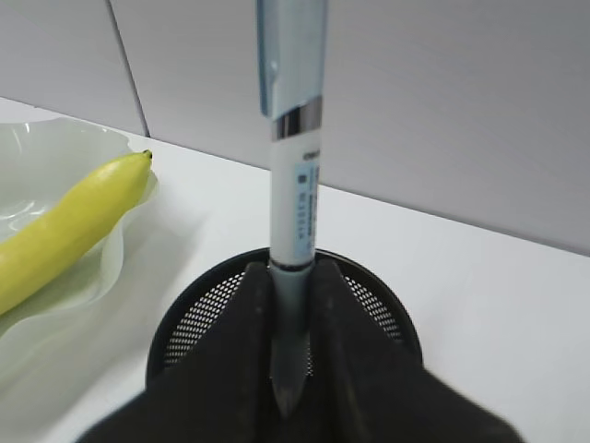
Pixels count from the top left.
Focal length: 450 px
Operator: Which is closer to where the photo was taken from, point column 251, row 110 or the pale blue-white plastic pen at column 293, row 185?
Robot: pale blue-white plastic pen at column 293, row 185
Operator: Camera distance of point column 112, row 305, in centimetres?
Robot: 25.6
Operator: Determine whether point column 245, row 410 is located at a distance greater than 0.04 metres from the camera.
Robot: Yes.
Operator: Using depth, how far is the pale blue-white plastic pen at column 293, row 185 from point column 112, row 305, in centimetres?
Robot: 20.2
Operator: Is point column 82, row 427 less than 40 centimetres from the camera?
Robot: Yes.
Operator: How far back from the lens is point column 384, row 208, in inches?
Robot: 12.4
